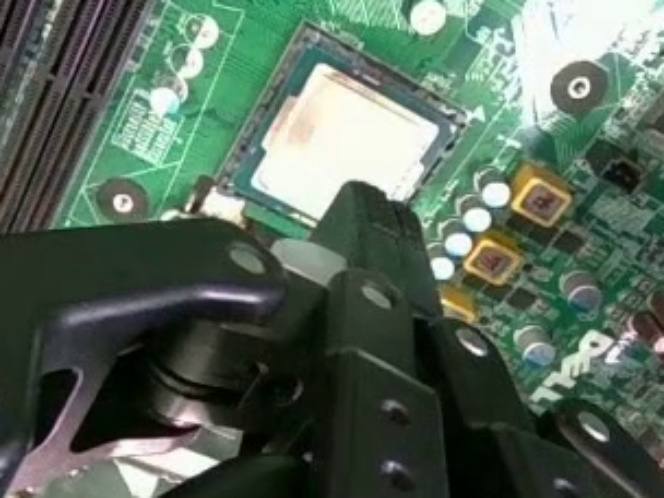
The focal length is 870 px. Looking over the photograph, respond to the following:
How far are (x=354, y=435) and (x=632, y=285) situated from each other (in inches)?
5.84

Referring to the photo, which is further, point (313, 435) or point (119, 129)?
point (119, 129)

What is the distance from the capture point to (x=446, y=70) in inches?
7.42

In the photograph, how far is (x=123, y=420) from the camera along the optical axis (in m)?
0.108

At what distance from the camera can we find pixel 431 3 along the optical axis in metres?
0.177

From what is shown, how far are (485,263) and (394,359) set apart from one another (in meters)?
0.102

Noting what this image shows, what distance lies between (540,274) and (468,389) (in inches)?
4.29

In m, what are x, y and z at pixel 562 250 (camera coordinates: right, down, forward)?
(0.055, 0.000, 0.210)

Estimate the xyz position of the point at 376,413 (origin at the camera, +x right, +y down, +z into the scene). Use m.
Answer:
(0.005, 0.017, 0.091)

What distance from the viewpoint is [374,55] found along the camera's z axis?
0.613ft

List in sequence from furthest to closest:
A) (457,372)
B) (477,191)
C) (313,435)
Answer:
(477,191) → (457,372) → (313,435)

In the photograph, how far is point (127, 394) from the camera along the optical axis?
0.358 ft

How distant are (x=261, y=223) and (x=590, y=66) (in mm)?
81

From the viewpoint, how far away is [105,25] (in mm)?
178

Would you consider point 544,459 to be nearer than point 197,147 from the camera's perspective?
Yes

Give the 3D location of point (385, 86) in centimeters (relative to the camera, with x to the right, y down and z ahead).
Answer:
(1.1, -3.4, 18.7)

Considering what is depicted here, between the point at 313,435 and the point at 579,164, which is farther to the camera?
the point at 579,164

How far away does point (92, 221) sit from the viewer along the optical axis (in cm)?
20.7

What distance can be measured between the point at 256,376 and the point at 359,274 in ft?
0.073

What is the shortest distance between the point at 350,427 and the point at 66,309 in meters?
0.031

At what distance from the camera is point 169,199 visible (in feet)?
0.669

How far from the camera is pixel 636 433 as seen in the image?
239 mm

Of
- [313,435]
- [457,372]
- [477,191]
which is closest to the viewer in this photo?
[313,435]
